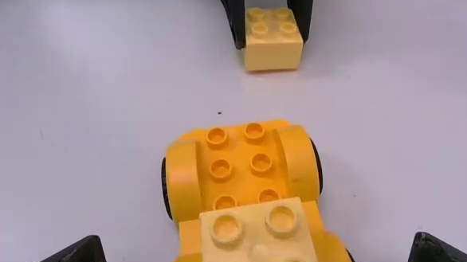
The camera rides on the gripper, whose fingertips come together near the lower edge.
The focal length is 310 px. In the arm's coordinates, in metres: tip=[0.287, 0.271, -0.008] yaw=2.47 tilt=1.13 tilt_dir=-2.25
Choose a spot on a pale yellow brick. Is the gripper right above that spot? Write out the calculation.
Pale yellow brick: pixel (268, 261)
Going straight down, the gripper lands at: (258, 251)
Offset right in the image ≈ 0.003 m
Offset up in the image ≈ -0.005 m
Image right, in the arm's axes = (cos(yaw), sin(yaw)) = (cos(2.47), sin(2.47)) = (-0.783, 0.622)
Image up, in the arm's axes = (-sin(yaw), cos(yaw)) = (-0.622, -0.783)
Move = offset right * image right + offset up * image up = 0.003 * (-0.783, 0.622) + (-0.005) * (-0.622, -0.783) = (0.001, 0.006) m
Target = tip + move = (0.287, 0.271) + (0.001, 0.006) = (0.288, 0.277) m
Distance to move = sqrt(0.001^2 + 0.006^2) = 0.006 m
Lined up (within 0.02 m)? 0.006 < 0.02, so yes
